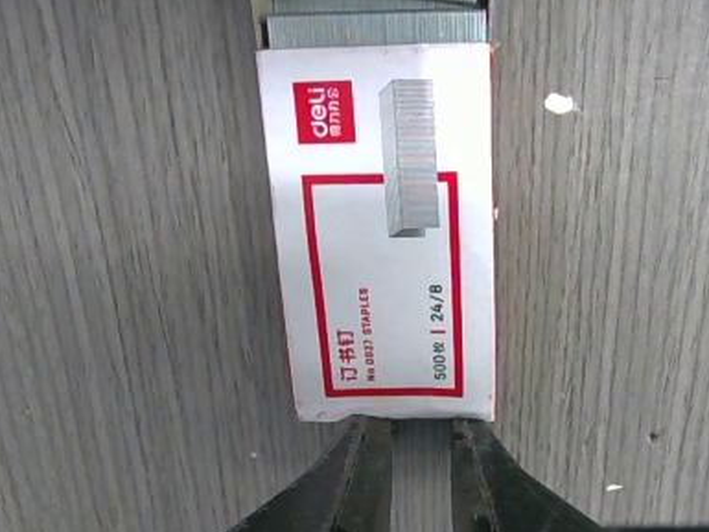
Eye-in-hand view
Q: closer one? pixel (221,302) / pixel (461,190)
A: It's pixel (461,190).
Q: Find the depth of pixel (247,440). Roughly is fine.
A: Around 16 cm.
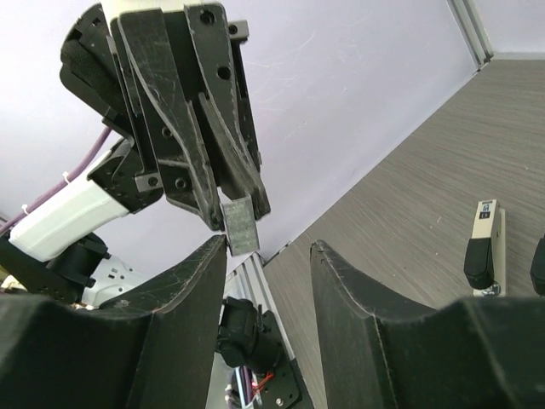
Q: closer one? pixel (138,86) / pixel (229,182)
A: It's pixel (229,182).
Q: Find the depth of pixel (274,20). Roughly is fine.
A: Around 65 cm.
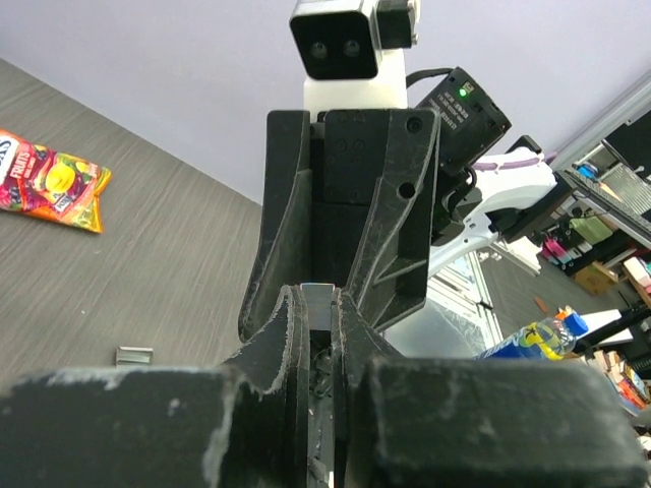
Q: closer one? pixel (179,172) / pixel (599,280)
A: It's pixel (179,172).
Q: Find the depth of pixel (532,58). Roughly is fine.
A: Around 65 cm.
